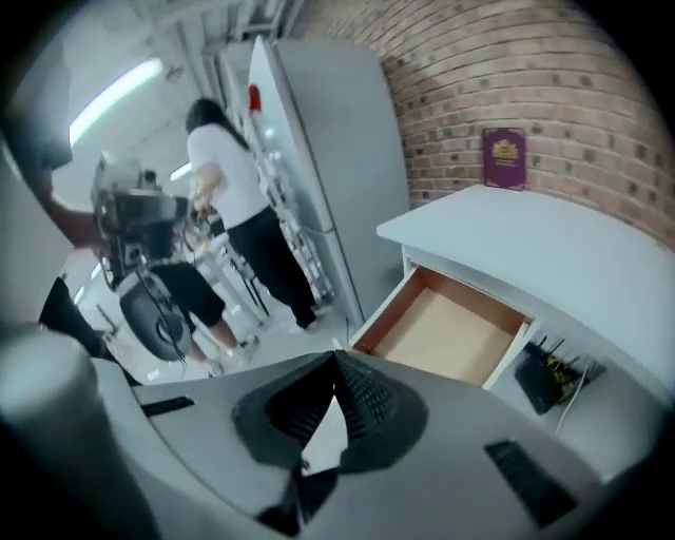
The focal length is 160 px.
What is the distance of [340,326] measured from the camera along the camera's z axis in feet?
3.512

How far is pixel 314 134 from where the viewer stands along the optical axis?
449 millimetres

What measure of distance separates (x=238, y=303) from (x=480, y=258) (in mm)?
1414

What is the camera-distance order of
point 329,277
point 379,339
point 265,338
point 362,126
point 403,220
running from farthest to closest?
point 265,338, point 329,277, point 362,126, point 379,339, point 403,220

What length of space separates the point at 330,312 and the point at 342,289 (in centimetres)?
43.7

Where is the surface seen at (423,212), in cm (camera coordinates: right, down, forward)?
(20.2, -14.5, 34.9)

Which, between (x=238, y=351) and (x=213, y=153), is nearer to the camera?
(x=213, y=153)

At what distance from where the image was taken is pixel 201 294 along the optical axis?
0.758 m

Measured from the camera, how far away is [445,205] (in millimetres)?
356

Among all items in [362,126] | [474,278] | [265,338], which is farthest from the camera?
[265,338]

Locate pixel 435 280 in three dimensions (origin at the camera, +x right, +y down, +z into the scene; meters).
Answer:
(0.236, 0.019, 0.364)

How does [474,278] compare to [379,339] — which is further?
[379,339]

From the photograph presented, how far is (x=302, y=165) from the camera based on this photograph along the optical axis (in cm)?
49.3

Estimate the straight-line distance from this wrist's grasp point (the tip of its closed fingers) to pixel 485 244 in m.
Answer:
0.259

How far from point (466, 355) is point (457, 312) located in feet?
0.353

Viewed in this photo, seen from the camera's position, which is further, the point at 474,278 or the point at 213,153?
the point at 213,153

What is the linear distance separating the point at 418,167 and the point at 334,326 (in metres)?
1.080

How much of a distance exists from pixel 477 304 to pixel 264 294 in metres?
1.817

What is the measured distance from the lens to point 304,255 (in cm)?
112.6

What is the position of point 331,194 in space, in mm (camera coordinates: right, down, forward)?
(-32, -293, 569)

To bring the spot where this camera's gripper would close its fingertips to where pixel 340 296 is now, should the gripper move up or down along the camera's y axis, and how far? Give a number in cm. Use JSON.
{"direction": "down", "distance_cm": 9.7}

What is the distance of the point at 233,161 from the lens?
0.550m

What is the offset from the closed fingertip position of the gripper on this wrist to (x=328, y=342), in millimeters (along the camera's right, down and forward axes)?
(-69, 405, 889)

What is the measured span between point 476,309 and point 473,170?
558 millimetres

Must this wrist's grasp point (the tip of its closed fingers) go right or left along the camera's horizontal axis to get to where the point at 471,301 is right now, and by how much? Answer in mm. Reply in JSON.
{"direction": "right", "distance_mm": 292}

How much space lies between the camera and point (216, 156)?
1.609 ft

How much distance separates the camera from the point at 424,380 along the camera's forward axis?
68 millimetres
